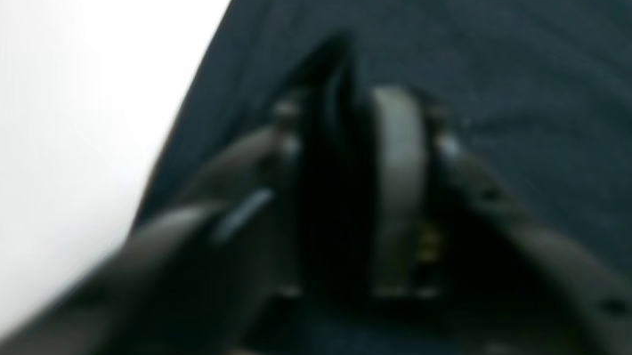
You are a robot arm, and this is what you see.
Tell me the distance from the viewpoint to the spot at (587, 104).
About 21.0 centimetres

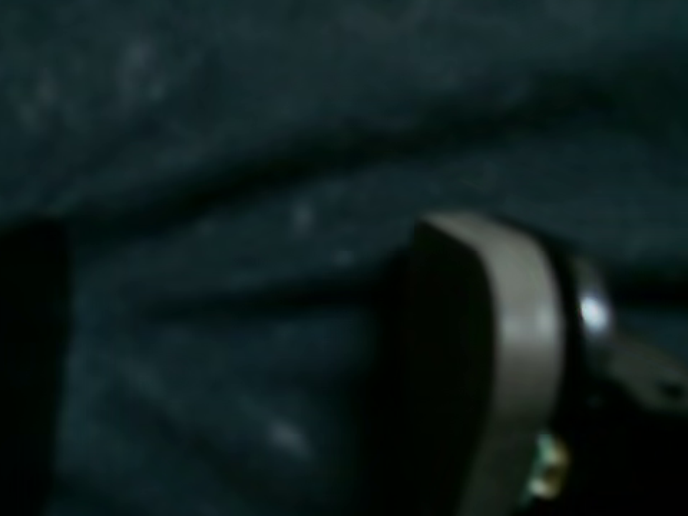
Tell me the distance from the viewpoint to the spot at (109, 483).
About 10.0 centimetres

